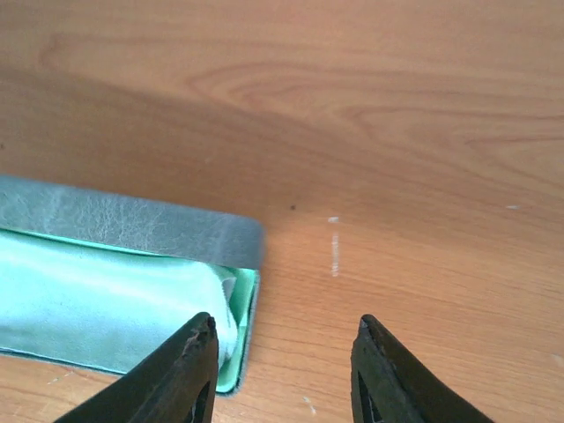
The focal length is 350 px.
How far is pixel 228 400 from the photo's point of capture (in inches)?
7.13

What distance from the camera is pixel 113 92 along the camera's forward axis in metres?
0.204

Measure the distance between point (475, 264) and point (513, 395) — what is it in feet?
0.231

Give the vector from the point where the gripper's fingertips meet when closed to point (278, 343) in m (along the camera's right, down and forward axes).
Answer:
(-0.003, 0.039, 0.090)

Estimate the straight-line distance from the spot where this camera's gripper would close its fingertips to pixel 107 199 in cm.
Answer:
7.0

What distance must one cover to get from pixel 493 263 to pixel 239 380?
151mm

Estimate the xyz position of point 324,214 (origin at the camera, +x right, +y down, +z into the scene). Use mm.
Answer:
(24, 3, 195)

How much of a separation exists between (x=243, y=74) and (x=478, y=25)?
0.148 meters

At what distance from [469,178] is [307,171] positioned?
0.093 m

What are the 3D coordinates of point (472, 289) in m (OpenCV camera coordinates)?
(0.106, 0.044, 0.189)

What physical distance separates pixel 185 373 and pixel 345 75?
0.186m

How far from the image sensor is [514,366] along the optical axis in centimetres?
18.4

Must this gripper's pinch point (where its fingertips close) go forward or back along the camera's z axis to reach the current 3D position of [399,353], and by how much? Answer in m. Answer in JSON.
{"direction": "back", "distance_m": 0.027}

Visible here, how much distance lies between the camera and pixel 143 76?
8.08 inches

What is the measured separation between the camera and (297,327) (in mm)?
186

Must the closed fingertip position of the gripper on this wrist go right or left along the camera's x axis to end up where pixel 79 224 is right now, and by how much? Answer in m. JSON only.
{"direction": "left", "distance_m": 0.067}

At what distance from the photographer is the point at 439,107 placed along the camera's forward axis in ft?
0.665

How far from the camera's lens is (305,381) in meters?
0.183

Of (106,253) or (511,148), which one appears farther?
(511,148)

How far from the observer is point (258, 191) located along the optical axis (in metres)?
0.196

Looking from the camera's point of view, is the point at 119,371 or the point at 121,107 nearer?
the point at 119,371

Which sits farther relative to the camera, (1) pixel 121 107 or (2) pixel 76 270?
(1) pixel 121 107

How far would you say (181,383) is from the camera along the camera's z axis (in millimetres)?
69

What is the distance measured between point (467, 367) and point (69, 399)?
0.700 ft

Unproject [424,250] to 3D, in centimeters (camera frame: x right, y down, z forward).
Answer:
(8.0, 2.3, 19.2)
